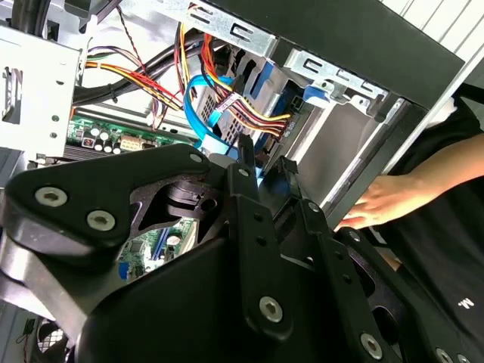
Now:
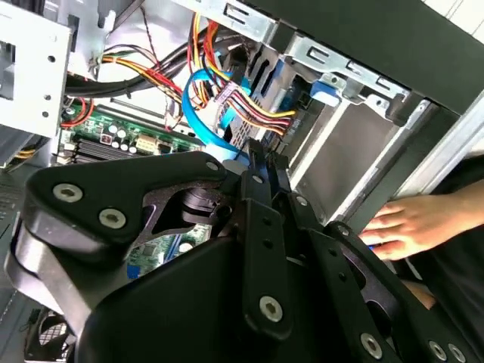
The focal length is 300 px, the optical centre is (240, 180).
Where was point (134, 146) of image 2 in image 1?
[118, 147]
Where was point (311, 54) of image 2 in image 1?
[307, 65]
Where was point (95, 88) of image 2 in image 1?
[83, 95]
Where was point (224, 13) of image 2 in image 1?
[231, 33]
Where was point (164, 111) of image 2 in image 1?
[146, 110]
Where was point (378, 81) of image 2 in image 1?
[363, 85]
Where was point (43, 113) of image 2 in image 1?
[51, 134]
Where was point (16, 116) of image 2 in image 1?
[22, 139]
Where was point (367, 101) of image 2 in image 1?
[351, 101]
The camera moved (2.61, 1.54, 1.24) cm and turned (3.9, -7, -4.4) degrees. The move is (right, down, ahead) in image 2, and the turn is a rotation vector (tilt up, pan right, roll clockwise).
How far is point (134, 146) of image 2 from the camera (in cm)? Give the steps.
Match in image 1: (118, 147)
Lens distortion: small
Without the rotation = (118, 147) rotated by (-3.9, 7, 4.4) degrees = (161, 161)
Parallax in x = 161 - 134 = 27 px
Pixels from centre = 161 - 240 = -79 px
Depth = (focal length × move right - pixels from centre × move ahead) / parallax = (300 × 2.61 - (-79) × 1.24) / 27 = (783 - (-97.96)) / 27 = 880.96 / 27 = 32.6 cm
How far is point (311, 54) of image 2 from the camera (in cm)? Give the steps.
Match in image 1: (307, 65)
Lens distortion: small
Without the rotation = (307, 65) rotated by (-3.9, 7, 4.4) degrees = (353, 91)
Parallax in x = 353 - 311 = 42 px
Pixels from centre = 353 - 240 = 113 px
Depth = (focal length × move right - pixels from centre × move ahead) / parallax = (300 × 2.61 - 113 × 1.24) / 42 = (783 - 140.12) / 42 = 642.88 / 42 = 15.3 cm
